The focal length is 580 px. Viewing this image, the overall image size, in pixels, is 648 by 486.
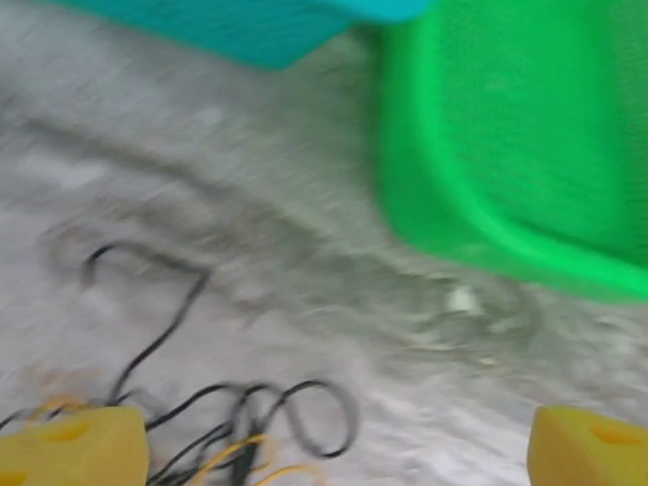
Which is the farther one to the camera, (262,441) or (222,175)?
(222,175)

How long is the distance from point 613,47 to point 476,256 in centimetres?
27.8

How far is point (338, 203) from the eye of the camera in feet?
1.069

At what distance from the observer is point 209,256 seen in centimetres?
28.3

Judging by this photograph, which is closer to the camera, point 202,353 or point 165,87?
point 202,353

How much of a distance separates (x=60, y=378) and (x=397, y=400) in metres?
0.161

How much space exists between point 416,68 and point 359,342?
141mm

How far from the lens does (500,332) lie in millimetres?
344

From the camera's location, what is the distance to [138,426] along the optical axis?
0.302ft

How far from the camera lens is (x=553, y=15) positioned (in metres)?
0.475

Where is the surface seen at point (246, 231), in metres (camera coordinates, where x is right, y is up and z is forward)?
(-0.040, 0.006, 0.296)

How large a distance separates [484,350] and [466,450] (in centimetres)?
5.7

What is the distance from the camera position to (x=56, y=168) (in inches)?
10.47

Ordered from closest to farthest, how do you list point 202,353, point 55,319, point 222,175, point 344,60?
point 55,319
point 202,353
point 222,175
point 344,60

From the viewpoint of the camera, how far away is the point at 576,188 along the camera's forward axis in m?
0.412

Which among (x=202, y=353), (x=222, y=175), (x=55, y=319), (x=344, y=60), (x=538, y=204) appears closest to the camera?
(x=55, y=319)

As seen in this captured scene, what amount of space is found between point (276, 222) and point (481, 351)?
140 millimetres

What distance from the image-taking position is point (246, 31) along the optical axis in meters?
0.285

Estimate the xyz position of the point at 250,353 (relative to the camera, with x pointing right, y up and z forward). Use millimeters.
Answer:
(-35, -52, 276)

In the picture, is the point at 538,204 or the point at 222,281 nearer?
the point at 222,281

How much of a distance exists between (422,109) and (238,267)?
11.8 cm

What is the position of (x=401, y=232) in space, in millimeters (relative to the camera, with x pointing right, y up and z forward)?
(44, 6, 323)

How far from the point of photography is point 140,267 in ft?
0.877
